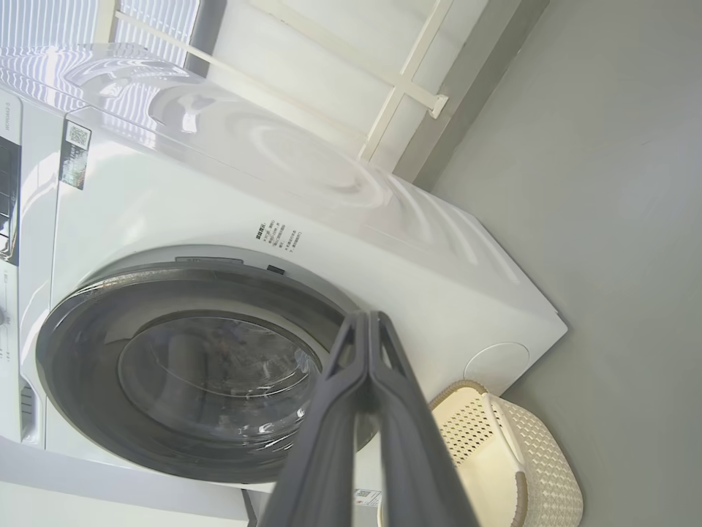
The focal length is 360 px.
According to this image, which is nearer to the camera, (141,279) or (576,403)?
(141,279)

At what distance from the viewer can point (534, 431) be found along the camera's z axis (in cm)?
45.6

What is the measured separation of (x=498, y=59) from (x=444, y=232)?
25.64 inches

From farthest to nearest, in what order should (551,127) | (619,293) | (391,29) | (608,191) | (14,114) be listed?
(391,29) → (551,127) → (608,191) → (619,293) → (14,114)

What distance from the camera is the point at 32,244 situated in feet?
1.28

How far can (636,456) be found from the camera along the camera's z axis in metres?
0.40

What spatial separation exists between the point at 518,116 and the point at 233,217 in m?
0.76

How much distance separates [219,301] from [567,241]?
560 mm

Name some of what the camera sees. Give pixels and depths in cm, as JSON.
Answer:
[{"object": "white washing machine", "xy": [344, 212], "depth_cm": 44.9}, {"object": "cream basket", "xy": [533, 468], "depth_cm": 39.7}]

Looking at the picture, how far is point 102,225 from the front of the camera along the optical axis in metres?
0.38

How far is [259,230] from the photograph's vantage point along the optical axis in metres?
0.40

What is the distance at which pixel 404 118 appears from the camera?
1.12 meters

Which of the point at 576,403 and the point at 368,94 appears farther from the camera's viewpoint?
the point at 368,94

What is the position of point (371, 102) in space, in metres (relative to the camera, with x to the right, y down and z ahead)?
(0.062, -0.493, 1.089)

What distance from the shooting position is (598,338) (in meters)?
0.49

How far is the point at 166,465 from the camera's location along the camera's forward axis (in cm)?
57.6

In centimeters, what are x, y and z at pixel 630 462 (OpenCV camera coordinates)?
(32.6, 23.3, 39.8)

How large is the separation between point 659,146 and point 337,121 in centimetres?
83.2
